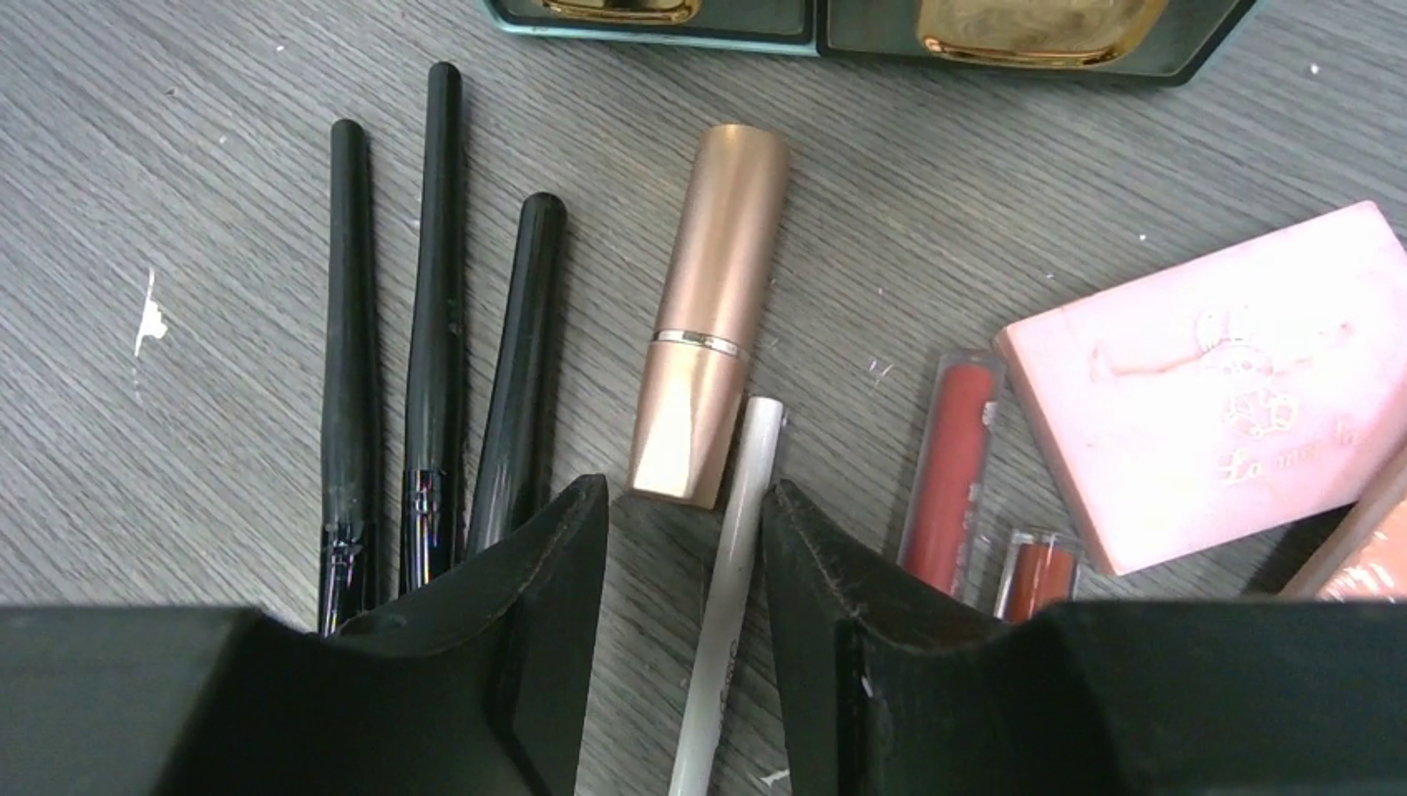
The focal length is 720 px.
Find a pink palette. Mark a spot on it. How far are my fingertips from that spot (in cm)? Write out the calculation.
Where the fingertips would meet: at (680, 494), depth ≈ 14.9 cm
Pink palette: at (1208, 382), depth ≈ 13.4 cm
Ahead = object depth - fingertip depth = 13.4 - 14.9 = -1.5 cm
Right of the fingertips ≈ 10.0 cm
Down from the fingertips ≈ -2.3 cm
Straight-line distance = √(ahead² + right² + down²) = √((-1.5)² + 10.0² + (-2.3)²) = 10.4 cm
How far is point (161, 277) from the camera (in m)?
0.19
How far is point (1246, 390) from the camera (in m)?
0.13
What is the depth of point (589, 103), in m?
0.18
